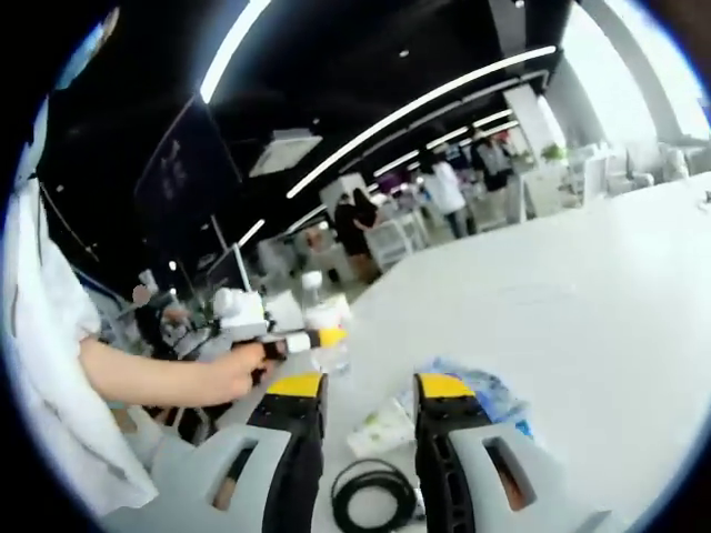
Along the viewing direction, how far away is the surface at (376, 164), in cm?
518.0 centimeters or so.
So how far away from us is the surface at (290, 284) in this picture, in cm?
Around 511.1 centimeters.
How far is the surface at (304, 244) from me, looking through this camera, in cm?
I'd say 511.5 centimeters.
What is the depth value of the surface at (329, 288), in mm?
Depth: 4837 millimeters.
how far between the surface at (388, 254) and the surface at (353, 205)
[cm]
96.2 centimeters or so.
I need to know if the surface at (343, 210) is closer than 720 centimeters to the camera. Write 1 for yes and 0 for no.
1
